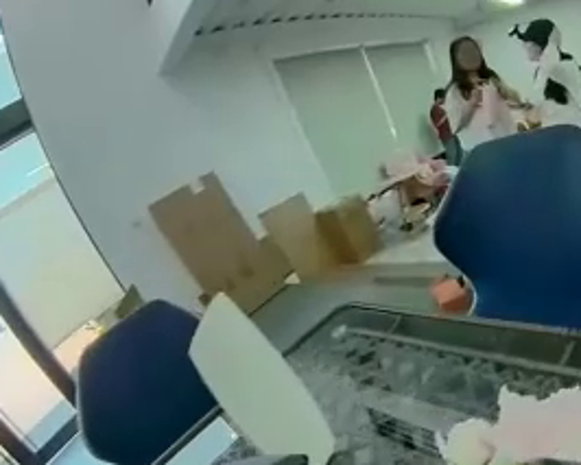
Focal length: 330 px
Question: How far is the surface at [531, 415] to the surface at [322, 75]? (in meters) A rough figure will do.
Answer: 4.8

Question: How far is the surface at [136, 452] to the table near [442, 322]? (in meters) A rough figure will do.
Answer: 0.8

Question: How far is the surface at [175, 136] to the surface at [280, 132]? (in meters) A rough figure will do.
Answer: 1.2

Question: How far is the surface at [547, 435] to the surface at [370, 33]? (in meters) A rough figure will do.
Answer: 5.6

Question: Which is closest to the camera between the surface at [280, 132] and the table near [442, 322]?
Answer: table near [442, 322]

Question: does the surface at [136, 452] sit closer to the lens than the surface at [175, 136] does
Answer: yep

